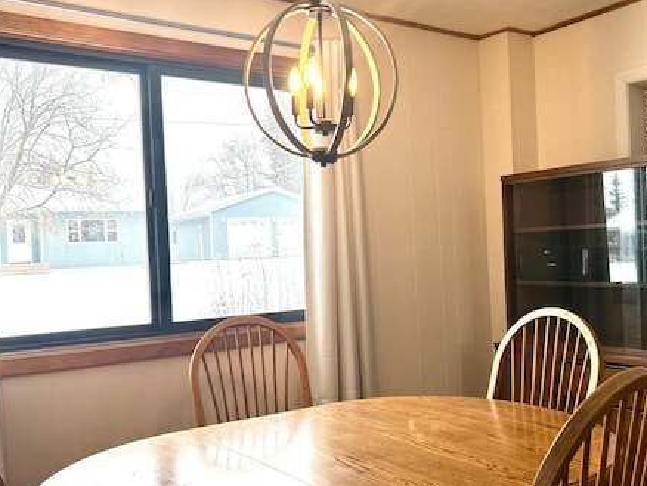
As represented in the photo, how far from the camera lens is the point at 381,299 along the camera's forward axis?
3.48 meters

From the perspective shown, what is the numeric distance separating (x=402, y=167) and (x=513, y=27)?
3.16ft

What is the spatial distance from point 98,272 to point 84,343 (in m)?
0.28

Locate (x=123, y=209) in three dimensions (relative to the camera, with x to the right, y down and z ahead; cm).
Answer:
(-79, -13, 292)

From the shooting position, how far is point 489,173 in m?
3.85

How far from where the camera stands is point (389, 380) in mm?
3503

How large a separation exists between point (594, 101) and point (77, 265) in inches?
98.8

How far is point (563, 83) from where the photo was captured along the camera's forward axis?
3.66 m

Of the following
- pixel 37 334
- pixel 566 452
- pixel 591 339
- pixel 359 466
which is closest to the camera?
pixel 566 452

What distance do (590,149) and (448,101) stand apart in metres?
0.76

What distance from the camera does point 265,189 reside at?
3.30m

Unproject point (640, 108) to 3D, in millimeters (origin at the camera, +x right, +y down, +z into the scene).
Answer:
(1524, -647, 3388)

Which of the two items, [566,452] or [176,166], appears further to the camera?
[176,166]

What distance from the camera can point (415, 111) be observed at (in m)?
3.63

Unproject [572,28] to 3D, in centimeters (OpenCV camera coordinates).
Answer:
(127, -109, 361)

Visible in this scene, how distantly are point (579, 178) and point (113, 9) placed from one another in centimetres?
211

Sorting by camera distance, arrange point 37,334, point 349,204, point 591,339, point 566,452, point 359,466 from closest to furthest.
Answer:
1. point 566,452
2. point 359,466
3. point 591,339
4. point 37,334
5. point 349,204

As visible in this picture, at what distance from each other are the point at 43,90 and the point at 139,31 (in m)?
0.43

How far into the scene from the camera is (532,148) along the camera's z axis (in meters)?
3.78

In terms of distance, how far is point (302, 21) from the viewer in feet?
10.9

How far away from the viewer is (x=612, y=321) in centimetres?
315

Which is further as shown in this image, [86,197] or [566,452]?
[86,197]

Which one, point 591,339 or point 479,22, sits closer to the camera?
point 591,339
